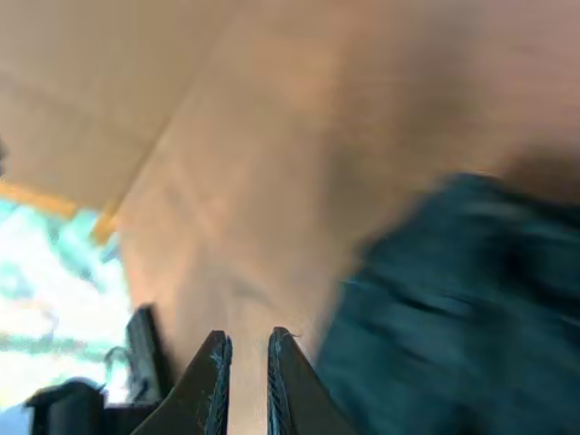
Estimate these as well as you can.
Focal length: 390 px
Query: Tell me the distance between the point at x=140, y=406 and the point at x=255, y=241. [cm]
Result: 25.5 centimeters
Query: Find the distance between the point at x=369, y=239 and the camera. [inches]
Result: 15.1 inches
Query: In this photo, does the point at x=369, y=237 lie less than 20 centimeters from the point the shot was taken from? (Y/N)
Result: N
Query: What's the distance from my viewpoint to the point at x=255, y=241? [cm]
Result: 50.2 centimeters
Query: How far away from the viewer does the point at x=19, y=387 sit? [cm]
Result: 106.8 centimeters
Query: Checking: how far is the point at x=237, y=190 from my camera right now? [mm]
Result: 569 millimeters
